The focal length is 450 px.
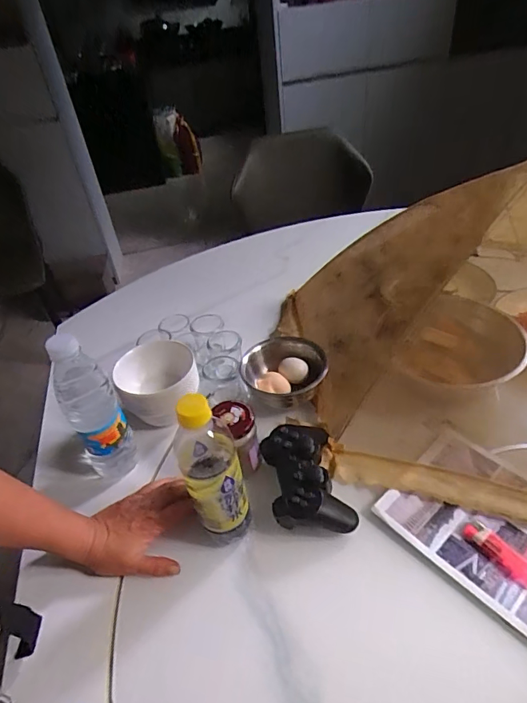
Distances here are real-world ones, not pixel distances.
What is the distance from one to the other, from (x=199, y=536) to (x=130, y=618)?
10.6 centimetres

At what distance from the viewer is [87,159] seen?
2.11 m

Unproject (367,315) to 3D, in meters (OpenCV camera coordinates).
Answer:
(0.162, -0.056, 0.698)

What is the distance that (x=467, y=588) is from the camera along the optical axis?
460 mm

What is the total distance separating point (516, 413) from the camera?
73.2 centimetres

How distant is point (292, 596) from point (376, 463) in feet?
0.63

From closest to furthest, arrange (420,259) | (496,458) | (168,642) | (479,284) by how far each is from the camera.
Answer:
1. (168,642)
2. (496,458)
3. (420,259)
4. (479,284)

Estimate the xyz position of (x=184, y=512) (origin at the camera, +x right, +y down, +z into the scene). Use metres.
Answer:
(-0.095, 0.194, 0.542)

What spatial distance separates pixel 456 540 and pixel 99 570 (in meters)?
0.40

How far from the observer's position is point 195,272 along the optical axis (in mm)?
1283

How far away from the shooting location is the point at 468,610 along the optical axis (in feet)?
1.46

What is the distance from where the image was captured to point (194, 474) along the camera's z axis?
44.1cm

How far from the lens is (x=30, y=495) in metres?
0.46

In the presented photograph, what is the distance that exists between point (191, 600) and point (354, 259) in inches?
22.03

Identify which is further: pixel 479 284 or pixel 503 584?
pixel 479 284

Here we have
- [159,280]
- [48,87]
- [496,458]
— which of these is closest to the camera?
[496,458]

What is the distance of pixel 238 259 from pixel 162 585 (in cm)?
87.0

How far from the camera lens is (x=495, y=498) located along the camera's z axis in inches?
20.63

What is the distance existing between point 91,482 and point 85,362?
19.2 cm

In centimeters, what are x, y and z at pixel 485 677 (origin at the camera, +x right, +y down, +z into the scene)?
(19.8, 29.1, 40.2)

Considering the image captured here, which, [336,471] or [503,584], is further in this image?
[336,471]

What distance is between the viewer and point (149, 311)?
1392 mm

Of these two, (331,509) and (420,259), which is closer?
(331,509)
